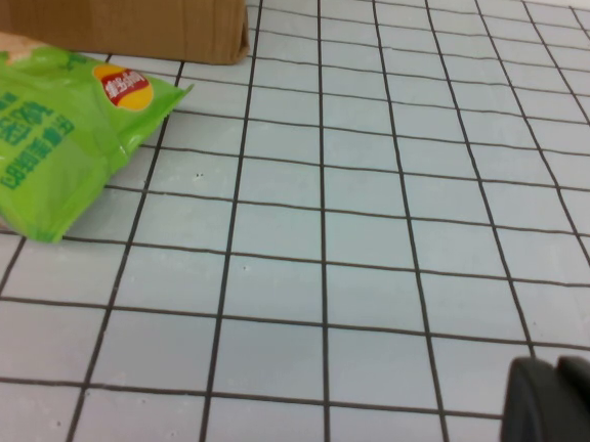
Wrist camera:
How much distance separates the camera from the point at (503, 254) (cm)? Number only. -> 33.0
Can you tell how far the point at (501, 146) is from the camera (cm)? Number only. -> 40.3
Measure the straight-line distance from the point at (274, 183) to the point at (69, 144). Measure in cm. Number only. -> 11.2
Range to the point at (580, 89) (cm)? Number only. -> 47.2
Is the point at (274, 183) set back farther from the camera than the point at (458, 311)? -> Yes
